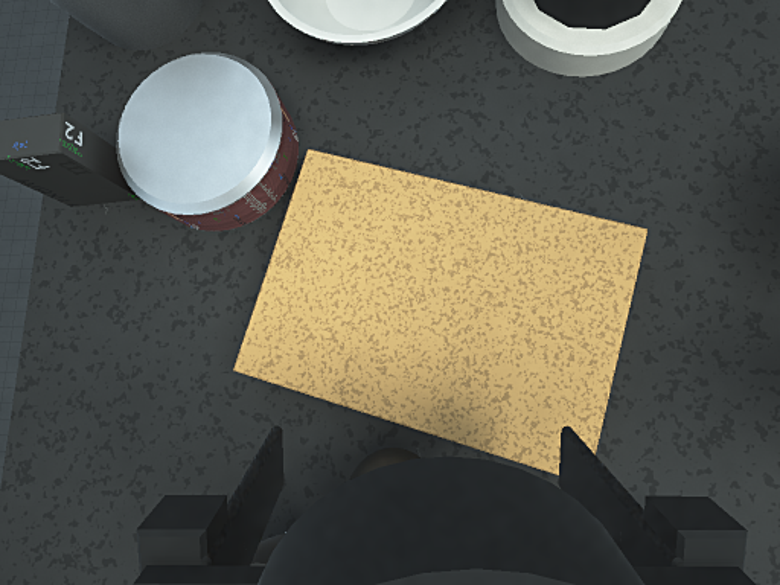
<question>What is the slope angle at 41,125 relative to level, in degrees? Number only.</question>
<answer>0</answer>
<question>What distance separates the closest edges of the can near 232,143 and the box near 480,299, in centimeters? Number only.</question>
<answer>1.1</answer>
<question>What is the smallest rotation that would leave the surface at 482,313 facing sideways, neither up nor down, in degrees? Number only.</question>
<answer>90</answer>
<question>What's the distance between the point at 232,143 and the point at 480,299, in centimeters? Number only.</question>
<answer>13.6</answer>
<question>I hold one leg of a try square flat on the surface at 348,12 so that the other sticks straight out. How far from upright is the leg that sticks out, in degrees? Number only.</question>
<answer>0</answer>
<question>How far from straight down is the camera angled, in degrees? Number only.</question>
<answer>12</answer>
